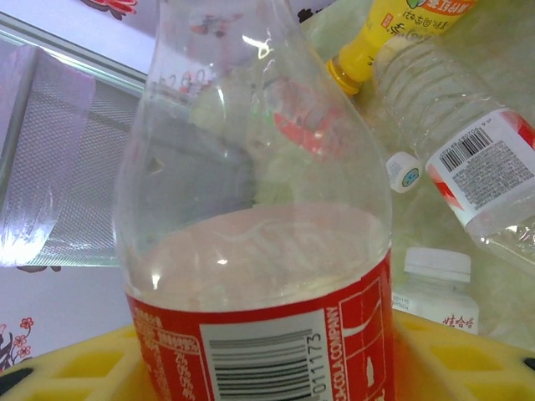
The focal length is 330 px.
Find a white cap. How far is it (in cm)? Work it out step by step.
Location: (435, 263)
Edge pixels: (436, 277), (440, 250)
Span in pixels = √((440 − 436)² + (277 − 250)²) = 27 px
Physical span ≈ 1.7 cm
Distance from the camera = focal length × physical span ÷ span in pixels = 330 × 1.7 ÷ 27 = 20.8 cm
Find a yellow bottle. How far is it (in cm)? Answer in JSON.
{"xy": [416, 20], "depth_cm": 25.3}
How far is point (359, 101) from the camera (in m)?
0.346
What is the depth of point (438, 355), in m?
0.067
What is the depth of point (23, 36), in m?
0.585
